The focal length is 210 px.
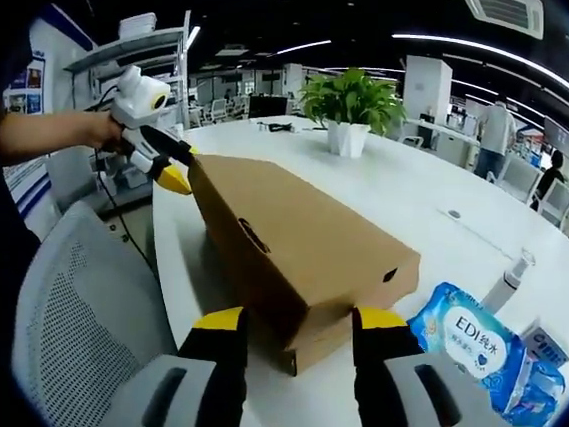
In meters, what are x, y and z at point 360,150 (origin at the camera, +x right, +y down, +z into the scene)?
(0.284, -0.240, 0.736)

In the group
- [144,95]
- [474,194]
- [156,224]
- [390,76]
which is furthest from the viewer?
[390,76]

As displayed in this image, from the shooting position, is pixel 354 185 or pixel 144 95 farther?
pixel 354 185

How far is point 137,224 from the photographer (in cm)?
169.6

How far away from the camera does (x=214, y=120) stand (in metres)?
5.008

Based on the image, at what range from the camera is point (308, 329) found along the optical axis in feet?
0.312

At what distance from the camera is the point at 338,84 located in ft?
1.922

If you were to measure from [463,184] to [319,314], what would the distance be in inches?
31.97

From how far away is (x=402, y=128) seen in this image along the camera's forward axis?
7.654ft

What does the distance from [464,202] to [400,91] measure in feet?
19.974

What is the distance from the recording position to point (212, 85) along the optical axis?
569.8cm

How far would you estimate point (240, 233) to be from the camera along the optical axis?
0.455 ft

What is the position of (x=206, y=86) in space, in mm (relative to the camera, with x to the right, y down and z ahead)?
(-2622, -4153, 5677)

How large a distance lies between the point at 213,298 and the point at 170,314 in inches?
2.53

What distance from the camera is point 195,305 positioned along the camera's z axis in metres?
0.235

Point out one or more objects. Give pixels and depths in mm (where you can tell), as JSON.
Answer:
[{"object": "blue plastic wet-wipe packet", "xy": [478, 346]}, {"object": "white pot", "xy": [347, 140], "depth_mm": 688}]

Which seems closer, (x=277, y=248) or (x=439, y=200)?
(x=277, y=248)
